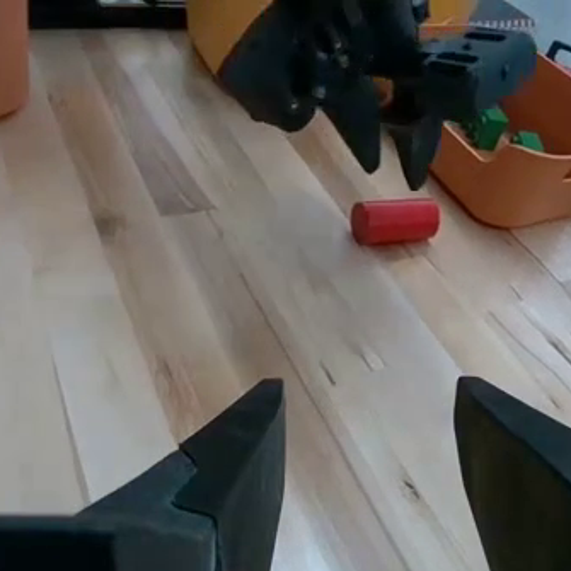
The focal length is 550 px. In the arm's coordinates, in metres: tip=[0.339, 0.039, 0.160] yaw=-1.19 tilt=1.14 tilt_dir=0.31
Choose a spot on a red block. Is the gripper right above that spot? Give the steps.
Red block: pixel (401, 220)
Spot straight below the gripper: below the picture
Offset right in the picture ≈ 0.070 m
Offset up in the picture ≈ 0.256 m
Picture right, in the arm's axes = (cos(yaw), sin(yaw)) = (cos(-1.19), sin(-1.19)) = (0.372, -0.928)
Picture up, in the arm's axes = (-sin(yaw), cos(yaw)) = (0.928, 0.372)
Move = offset right × picture right + offset up × picture up = 0.070 × (0.372, -0.928) + 0.256 × (0.928, 0.372) = (0.264, 0.030) m
Goal = tip + move = (0.339, 0.039) + (0.264, 0.030) = (0.603, 0.069) m
Length of the move = √(0.264² + 0.030²) = 0.266 m
Lined up (within 0.02 m)? 0.266 ≥ 0.02, so no
